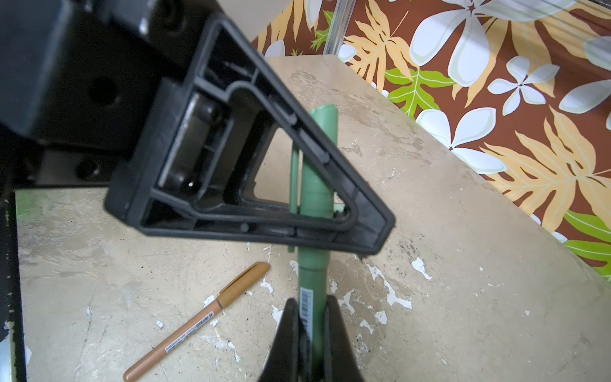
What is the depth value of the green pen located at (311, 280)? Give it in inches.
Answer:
3 inches
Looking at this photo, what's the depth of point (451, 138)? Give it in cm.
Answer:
55 centimetres
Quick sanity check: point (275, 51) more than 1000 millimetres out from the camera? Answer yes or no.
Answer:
No
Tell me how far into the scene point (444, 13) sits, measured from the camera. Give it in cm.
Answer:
48 centimetres
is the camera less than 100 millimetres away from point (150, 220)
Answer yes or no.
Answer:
Yes
